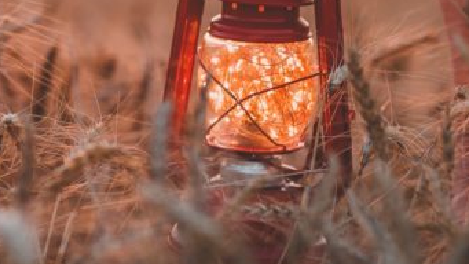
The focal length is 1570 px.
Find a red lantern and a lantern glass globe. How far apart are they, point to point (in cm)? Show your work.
Red lantern: pixel (260, 59), depth: about 103.9 cm
Lantern glass globe: pixel (257, 94), depth: about 97.9 cm
Difference in the image plane: about 2.1 cm
Depth difference = 103.9 - 97.9 = 6.0 cm
Total distance = sqrt(difference in the image plane^2 + depth difference^2) = sqrt(2.1^2 + 6.0^2) = 6.4 cm
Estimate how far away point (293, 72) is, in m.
1.035
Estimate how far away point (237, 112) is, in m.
1.049
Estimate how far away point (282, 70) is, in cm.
103.5
